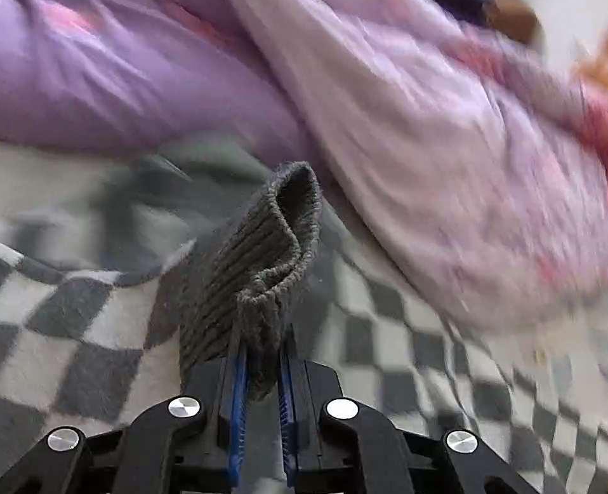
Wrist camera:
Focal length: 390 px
From where this photo was taken, how far away is the surface at column 37, row 48?
Answer: Approximately 36.2 cm
please estimate depth for the surface at column 30, row 222
Answer: Approximately 29.4 cm
Work out which of the surface at column 21, row 380 and the surface at column 581, row 305 is closer to the camera.
Answer: The surface at column 21, row 380
Give an estimate of the distance between the surface at column 398, row 242 and the surface at column 581, row 305.
Answer: Approximately 45.1 cm
